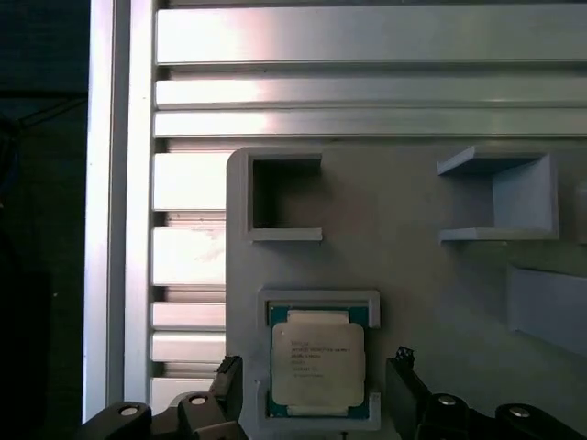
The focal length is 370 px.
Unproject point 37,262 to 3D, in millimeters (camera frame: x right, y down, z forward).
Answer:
(-753, 111, 1060)

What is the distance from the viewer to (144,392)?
0.193m

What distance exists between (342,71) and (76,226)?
1092 mm

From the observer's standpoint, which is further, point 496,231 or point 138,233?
point 138,233

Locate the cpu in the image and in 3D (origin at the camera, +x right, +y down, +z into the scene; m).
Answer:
[318,367], at (0.012, 0.065, 0.167)

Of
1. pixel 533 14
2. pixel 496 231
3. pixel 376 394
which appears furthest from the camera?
pixel 533 14

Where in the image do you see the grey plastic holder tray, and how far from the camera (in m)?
(413,266), 0.183 m

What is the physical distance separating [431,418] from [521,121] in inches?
6.43

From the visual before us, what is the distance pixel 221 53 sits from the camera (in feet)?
0.644

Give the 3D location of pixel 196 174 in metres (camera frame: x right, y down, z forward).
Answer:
(-0.051, -0.027, 0.196)

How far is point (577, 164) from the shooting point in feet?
0.598

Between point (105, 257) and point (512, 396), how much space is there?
22.2 centimetres

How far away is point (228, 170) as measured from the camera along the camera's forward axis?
19.0 cm

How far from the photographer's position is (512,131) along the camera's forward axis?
7.46 inches

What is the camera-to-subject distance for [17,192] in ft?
3.515

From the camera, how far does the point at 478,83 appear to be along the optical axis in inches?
7.51

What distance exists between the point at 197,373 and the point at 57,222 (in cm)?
108.7

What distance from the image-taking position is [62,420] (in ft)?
3.425

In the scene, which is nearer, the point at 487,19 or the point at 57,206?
the point at 487,19
